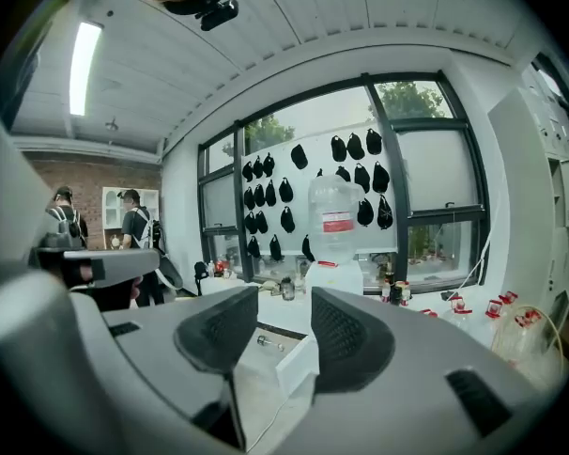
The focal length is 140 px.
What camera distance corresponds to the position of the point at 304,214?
4.627 feet

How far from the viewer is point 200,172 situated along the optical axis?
82.29 inches

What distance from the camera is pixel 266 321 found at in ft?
4.41

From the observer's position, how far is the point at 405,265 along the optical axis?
0.94 metres

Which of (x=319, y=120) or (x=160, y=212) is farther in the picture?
(x=160, y=212)

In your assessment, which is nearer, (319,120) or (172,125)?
(319,120)

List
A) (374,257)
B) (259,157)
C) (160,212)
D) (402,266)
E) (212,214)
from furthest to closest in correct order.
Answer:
1. (160,212)
2. (212,214)
3. (259,157)
4. (374,257)
5. (402,266)

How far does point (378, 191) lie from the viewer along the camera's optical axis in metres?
1.05

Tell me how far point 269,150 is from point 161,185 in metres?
2.57

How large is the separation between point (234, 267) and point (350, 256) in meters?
1.70

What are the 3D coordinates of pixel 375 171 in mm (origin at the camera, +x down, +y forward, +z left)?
(-475, 1035, -779)

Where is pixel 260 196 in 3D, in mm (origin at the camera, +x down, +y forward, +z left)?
(-352, 1603, 278)

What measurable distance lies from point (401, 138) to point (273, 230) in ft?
5.12

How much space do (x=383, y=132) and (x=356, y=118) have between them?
0.32 m

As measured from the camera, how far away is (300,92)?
122.0 cm

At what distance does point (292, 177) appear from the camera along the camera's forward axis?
142.3cm

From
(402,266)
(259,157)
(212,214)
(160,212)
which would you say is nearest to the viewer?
(402,266)

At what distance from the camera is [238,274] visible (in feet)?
6.00

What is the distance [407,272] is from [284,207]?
1.38m

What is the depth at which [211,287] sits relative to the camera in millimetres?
1748

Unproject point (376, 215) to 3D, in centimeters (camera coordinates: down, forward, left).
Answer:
(-9.5, 109.3, -79.3)

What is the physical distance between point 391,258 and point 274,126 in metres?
1.91

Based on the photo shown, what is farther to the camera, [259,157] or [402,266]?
[259,157]
